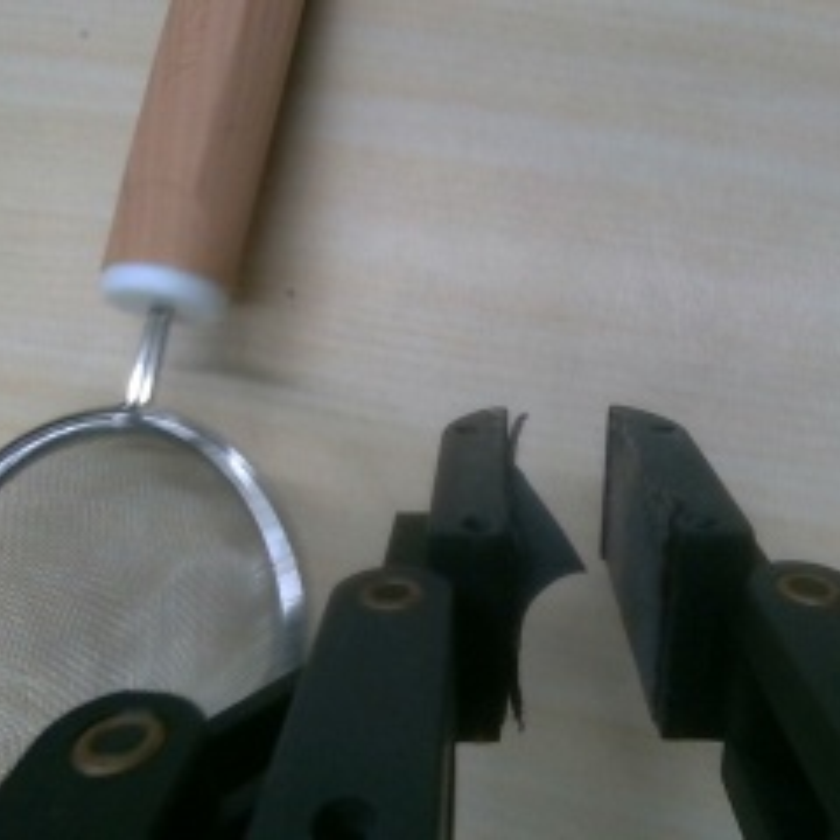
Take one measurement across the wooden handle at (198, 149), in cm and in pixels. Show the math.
Actual size ≈ 2.2 cm
Opposite edges: (134, 134), (260, 165)
Size in pixels = √((260 − 134)² + (165 − 134)²) = 130 px
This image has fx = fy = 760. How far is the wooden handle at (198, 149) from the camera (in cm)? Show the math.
Distance = focal length × actual size / size in pixels = 760 × 2.2 / 130 = 12.9 cm
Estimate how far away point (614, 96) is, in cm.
13.9
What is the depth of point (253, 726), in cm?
6.4
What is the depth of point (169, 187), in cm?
13.3
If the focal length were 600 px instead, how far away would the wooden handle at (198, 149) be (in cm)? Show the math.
Distance = focal length × actual size / size in pixels = 600 × 2.2 / 130 = 10.2 cm
